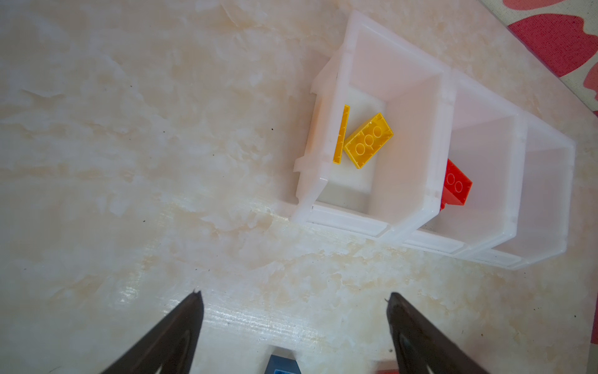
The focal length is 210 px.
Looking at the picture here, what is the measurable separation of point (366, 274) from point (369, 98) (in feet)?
0.703

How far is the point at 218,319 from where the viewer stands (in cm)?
21.4

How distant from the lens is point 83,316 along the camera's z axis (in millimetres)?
180

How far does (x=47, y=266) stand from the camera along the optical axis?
0.570 ft

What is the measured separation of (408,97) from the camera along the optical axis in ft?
0.798

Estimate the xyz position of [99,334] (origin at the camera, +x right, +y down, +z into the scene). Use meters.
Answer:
(-0.172, 0.124, 0.184)

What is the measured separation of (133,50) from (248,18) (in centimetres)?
11.9

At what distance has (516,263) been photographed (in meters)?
0.302

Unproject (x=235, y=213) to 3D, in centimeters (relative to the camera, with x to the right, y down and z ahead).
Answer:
(-6.3, 3.0, 22.2)

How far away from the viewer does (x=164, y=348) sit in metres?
0.068

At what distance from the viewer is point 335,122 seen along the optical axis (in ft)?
0.563

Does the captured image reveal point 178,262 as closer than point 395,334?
No

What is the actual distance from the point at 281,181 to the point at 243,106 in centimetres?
8.7

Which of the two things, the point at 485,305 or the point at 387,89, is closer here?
the point at 387,89

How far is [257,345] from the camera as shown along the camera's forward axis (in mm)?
226

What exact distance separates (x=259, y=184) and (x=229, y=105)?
0.085 metres

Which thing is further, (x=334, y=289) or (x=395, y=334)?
(x=334, y=289)
